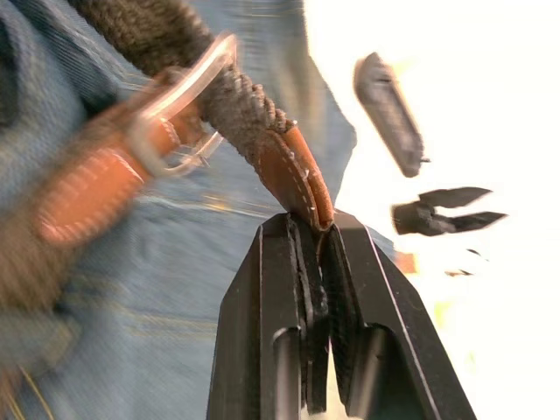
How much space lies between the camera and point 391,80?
52.6cm

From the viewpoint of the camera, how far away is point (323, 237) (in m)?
0.077

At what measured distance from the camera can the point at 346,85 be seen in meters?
0.474

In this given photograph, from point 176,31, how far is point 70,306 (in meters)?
0.116

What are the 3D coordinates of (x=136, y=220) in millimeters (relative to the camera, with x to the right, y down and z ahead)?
(-73, 7, 173)

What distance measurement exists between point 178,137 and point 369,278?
6.1cm

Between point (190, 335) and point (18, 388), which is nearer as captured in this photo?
point (18, 388)

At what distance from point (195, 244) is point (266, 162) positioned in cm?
12.8

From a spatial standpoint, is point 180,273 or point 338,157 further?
point 338,157

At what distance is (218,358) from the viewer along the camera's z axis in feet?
0.185

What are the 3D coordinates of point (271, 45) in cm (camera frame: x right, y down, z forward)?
(-0.9, -14.2, 30.4)

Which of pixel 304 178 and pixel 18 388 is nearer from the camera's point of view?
pixel 304 178

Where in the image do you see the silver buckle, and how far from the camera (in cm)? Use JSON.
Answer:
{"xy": [179, 115], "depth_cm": 8.9}

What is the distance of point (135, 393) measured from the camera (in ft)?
0.506

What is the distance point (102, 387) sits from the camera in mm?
144

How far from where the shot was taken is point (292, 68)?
31.2 cm

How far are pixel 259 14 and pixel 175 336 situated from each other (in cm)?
26.7

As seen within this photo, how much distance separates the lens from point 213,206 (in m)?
0.214
